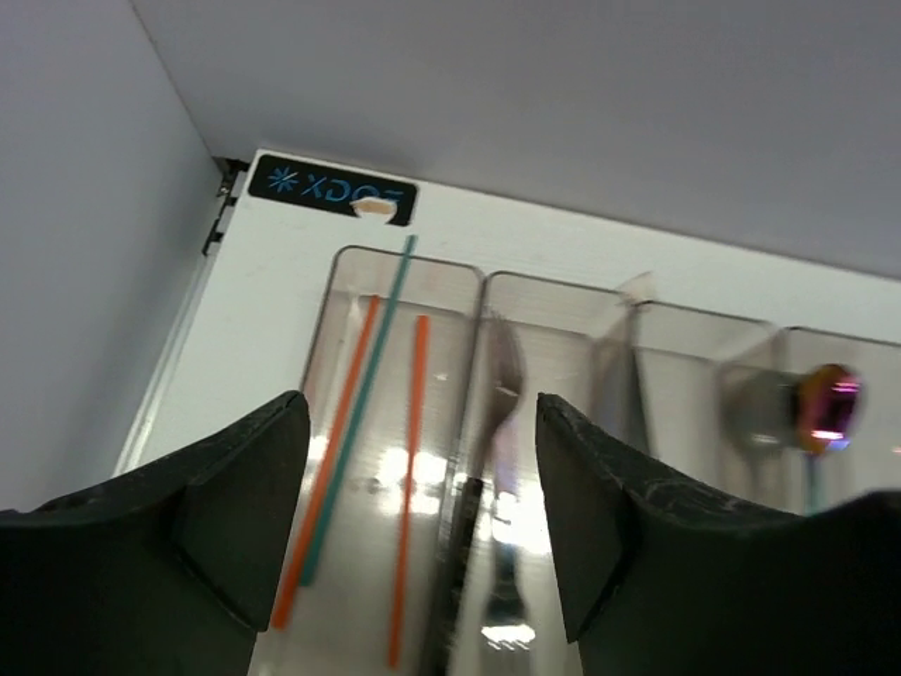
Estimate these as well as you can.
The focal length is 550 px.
I need to line up with the black label. How far sideways?
left by 7.1 cm

I need to line up with the green chopstick at pixel (x=311, y=564). How far sideways?
left by 6.2 cm

Measure how far the slim orange chopstick at pixel (x=420, y=355) is from the gripper's fingertips.
approx. 18.2 cm

How far ahead of the fingertips, along the gripper's axis, is the green chopstick at pixel (x=311, y=564)?
approx. 1.2 cm

how far ahead along the gripper direction is the black label
approx. 23.0 cm

